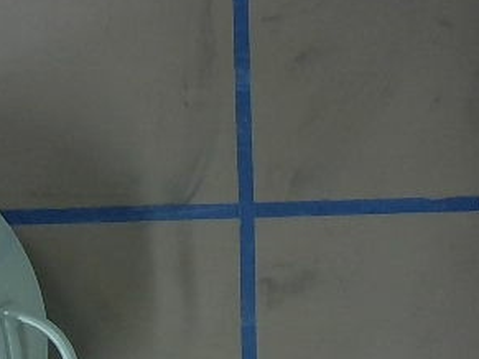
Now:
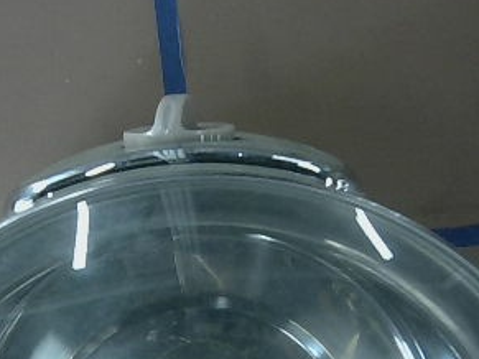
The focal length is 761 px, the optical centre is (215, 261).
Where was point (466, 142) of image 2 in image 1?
[66, 147]
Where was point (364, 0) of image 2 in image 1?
out of view
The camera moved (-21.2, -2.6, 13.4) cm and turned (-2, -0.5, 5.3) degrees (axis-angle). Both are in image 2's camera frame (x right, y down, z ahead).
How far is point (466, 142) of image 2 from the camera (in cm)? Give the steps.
In image 1: (66, 147)
Lens distortion: small
Corrected for the turn = (66, 147) rotated by (2, 0.5, -5.3) degrees = (61, 134)
Disparity in x = 61 - 466 = -405 px
Pixels from centre = 61 - 215 = -154 px
Depth = (focal length * move right - pixels from centre * move ahead) / disparity = (761 * (-21.2) - (-154) * 13.4) / (-405) = (-16133.2 - (-2063.6)) / (-405) = -14069.6 / (-405) = 34.7 cm
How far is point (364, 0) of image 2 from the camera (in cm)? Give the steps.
In image 1: out of view, so can't triangulate
Depth ~ 33.9 cm
